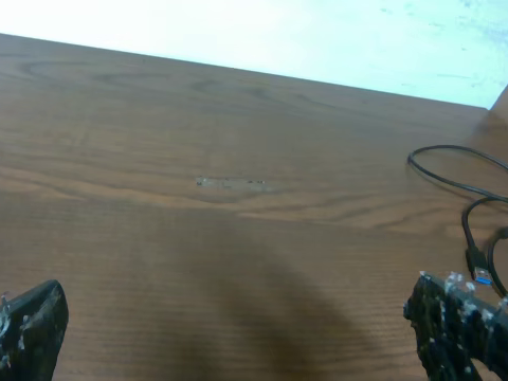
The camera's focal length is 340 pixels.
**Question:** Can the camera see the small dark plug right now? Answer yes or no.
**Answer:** yes

